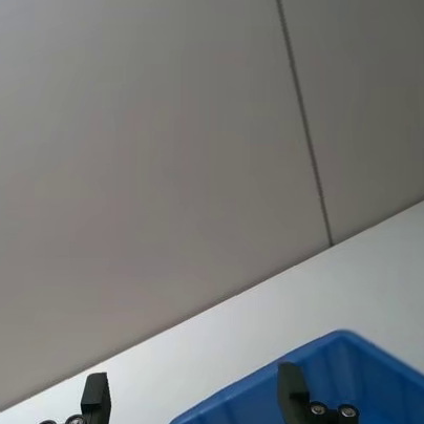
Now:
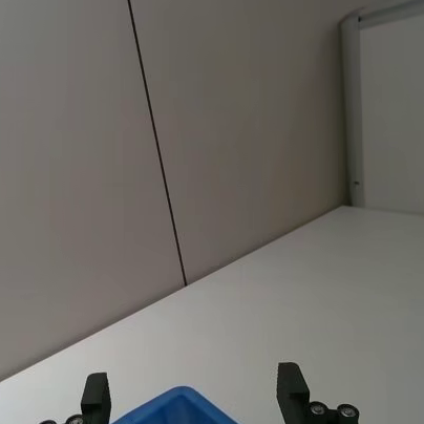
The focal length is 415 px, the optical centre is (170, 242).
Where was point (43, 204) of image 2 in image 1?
[198, 170]
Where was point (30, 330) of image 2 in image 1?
[191, 284]
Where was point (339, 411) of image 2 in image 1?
on the gripper
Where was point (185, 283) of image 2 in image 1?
[330, 243]
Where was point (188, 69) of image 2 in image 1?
[334, 22]
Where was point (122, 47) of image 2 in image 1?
[266, 11]
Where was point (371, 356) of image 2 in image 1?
out of view
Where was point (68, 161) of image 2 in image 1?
[219, 128]
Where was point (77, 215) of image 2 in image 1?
[228, 179]
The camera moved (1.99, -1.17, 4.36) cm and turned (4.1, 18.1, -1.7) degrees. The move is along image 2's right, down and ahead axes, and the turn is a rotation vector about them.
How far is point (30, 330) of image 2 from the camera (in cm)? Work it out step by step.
Same point in image 1: (191, 284)
Lens distortion: small
Corrected for the turn = (191, 284) rotated by (-4.1, -18.1, 1.7) degrees = (55, 315)
Shift in x = 55 - 30 = 25 px
Pixels from centre = 55 - 170 = -115 px
Depth = (focal length · move right - pixels from centre · move ahead) / shift = (415 · 1.99 - (-115) · 4.36) / 25 = (825.85 - (-501.4)) / 25 = 1327.25 / 25 = 53.1 cm
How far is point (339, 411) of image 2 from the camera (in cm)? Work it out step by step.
Same point in image 1: it moves with the camera, so can't triangulate
Estimated depth ≈ 15.2 cm
